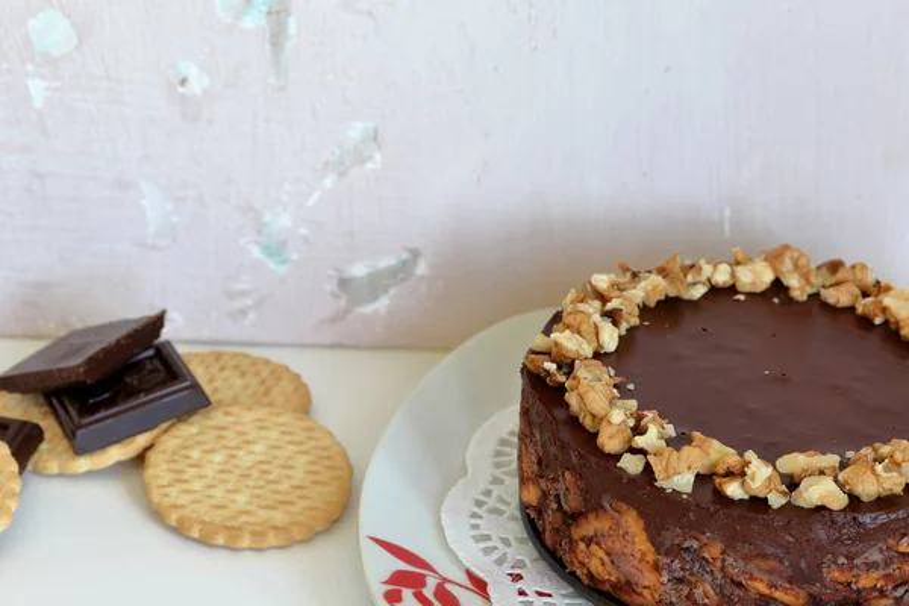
From this vantage point, how far off is the round biscuit at (249, 477)?
Options: 0.30 m | 0.55 m
=> 0.55 m
What's nearer the camera in this picture, the chopped walnut piece at (808, 464) or the dark chocolate bar chunk at (128, 400)?
Options: the dark chocolate bar chunk | the chopped walnut piece
=> the chopped walnut piece
Tell me the distance between the round biscuit at (249, 477) and the chopped walnut piece at (808, 464).
Options: 0.11 m | 0.18 m | 0.06 m
=> 0.18 m
What's the distance to pixel (240, 456) from the camera position?
Options: 0.56 m | 0.87 m | 1.35 m
=> 0.56 m
Tell me if pixel (793, 170) is beyond 0.4 m from the camera.
Options: Yes | No
=> Yes
the depth at pixel (756, 126)?
Options: 0.82 m | 0.58 m
=> 0.58 m
What is the distance between the camera and pixel (534, 150)?
Options: 0.59 m | 0.21 m | 0.36 m
=> 0.59 m
